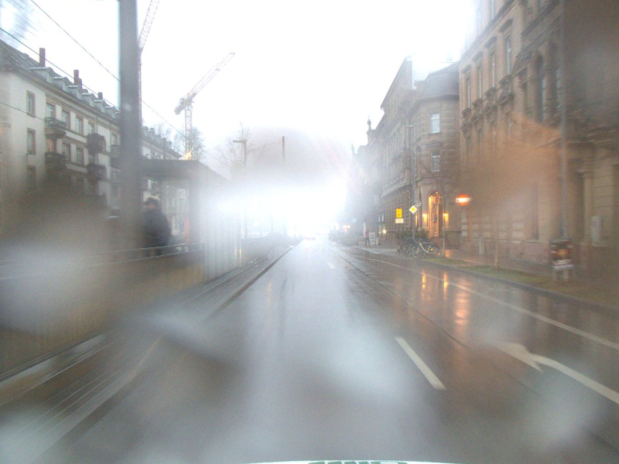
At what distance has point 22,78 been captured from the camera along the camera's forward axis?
6411 millimetres

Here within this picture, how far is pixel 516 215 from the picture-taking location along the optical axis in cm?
3212

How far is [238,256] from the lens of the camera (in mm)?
20956

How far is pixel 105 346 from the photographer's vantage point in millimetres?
6808

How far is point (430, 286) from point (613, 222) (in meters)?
23.2

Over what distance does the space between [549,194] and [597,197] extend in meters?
4.02

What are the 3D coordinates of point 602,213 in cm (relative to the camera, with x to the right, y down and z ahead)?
(1039, -64, 2202)

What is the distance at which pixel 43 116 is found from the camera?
59.3 metres

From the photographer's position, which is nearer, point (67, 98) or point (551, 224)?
point (551, 224)

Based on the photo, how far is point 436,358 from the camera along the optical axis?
785 cm

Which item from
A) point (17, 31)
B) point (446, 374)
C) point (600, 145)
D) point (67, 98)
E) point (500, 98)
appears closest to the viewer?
point (17, 31)

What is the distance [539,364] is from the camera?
745 cm

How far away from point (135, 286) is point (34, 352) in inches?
126

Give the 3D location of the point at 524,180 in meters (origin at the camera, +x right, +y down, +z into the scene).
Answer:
(10.55, -2.43, 30.50)

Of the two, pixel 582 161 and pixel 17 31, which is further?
pixel 582 161

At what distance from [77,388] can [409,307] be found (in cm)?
3953

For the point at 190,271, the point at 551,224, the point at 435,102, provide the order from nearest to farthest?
the point at 190,271 < the point at 551,224 < the point at 435,102

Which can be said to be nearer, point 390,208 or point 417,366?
point 417,366

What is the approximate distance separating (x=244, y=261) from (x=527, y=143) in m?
13.1

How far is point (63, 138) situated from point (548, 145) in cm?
5120

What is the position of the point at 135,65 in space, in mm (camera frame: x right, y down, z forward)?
(-2646, -2427, 9627)

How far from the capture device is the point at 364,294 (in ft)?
151

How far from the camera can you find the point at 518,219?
31703 millimetres
